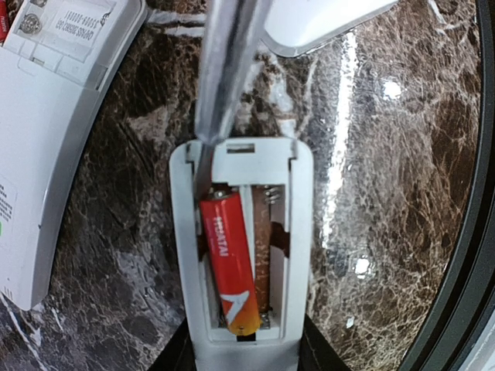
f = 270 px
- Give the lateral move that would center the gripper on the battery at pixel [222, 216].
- 0.7 cm left
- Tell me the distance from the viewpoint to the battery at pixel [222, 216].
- 6.3 cm
